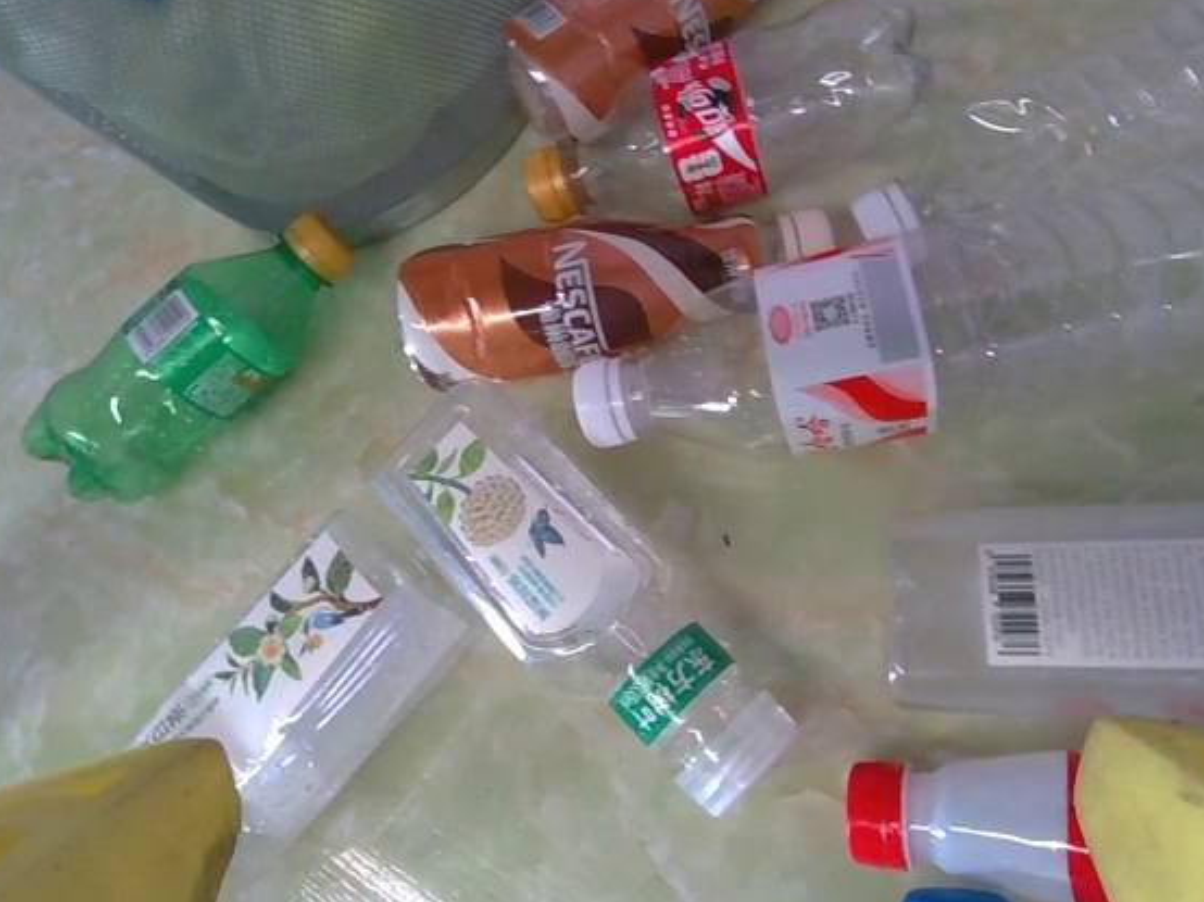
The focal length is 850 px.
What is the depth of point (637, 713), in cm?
26.5
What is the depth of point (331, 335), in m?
0.405
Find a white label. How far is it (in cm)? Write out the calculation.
Location: (1200, 600)
Edge pixels: (1154, 542), (1154, 666)
Size in pixels = 666 - 542 = 124 px
Physical size: about 3.2 cm
Distance from the camera = focal length * physical size / size in pixels = 850 * 3.2 / 124 = 21.9 cm
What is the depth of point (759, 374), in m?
0.270
